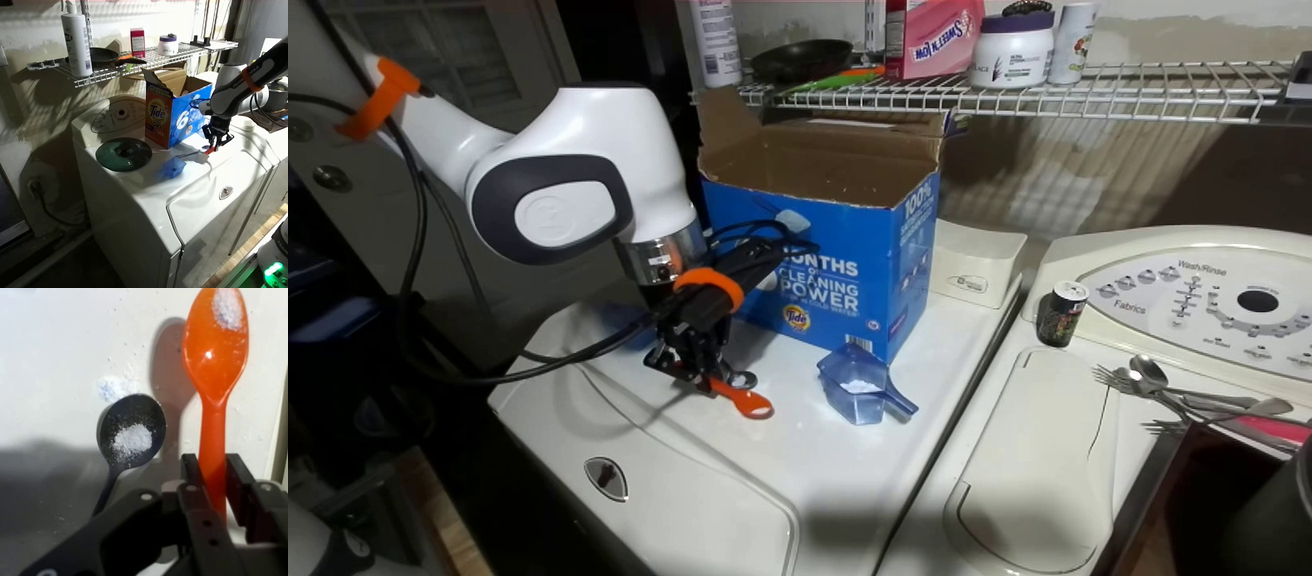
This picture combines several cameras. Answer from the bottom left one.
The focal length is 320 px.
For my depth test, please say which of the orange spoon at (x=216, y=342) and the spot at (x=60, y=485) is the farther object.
the spot at (x=60, y=485)
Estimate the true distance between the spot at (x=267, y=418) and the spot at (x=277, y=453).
4.8 centimeters
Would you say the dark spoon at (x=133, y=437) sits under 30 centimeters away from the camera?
yes
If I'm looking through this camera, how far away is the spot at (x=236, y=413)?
20.0 centimeters
